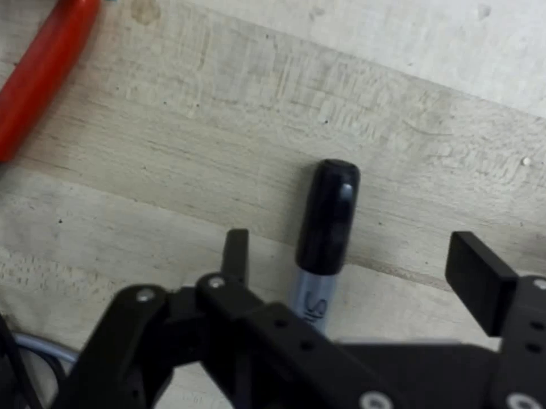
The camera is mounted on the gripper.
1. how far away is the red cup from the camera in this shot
No red cup in view, so I can't say.
